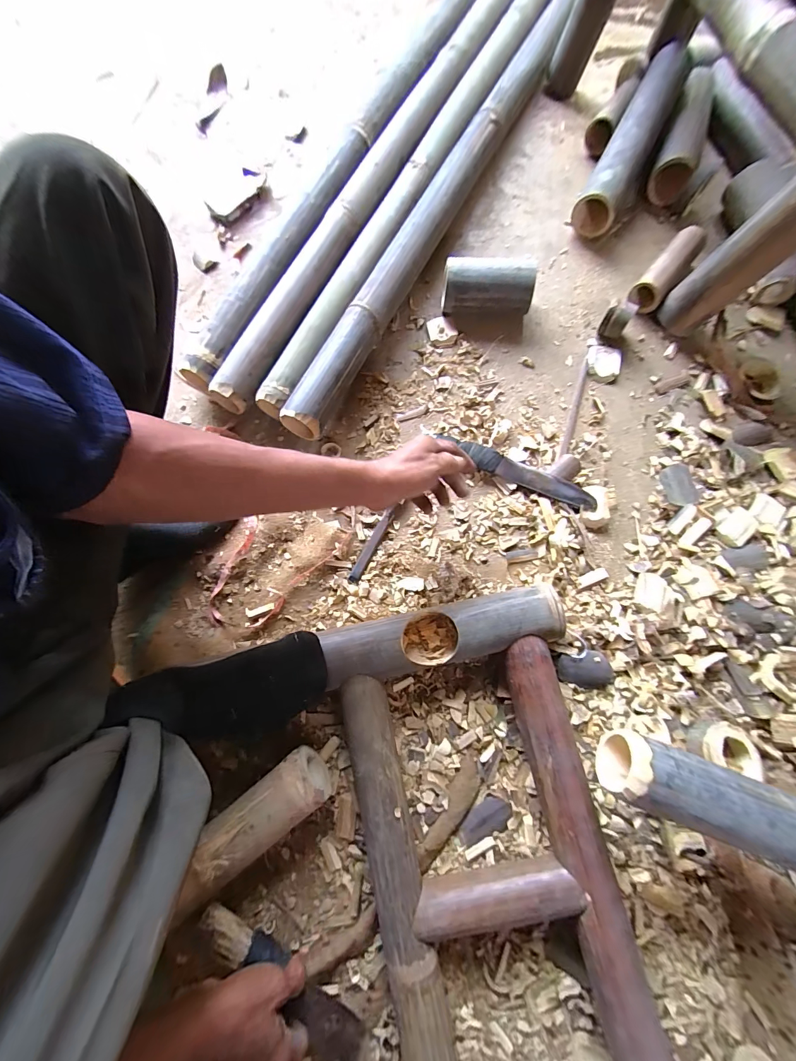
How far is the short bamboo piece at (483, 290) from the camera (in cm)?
62.5
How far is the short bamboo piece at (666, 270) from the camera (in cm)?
63.7
